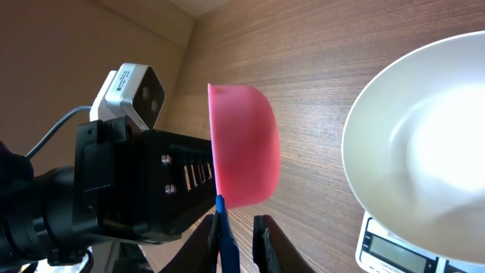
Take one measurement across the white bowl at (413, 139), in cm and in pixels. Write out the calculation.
Physical size ≈ 15.8 cm
Opposite edges: (413, 51), (413, 243)
Size in the image = 243 − 51 = 192 px
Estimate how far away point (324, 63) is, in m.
0.402
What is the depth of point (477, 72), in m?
0.204
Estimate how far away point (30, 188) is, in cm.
15.1
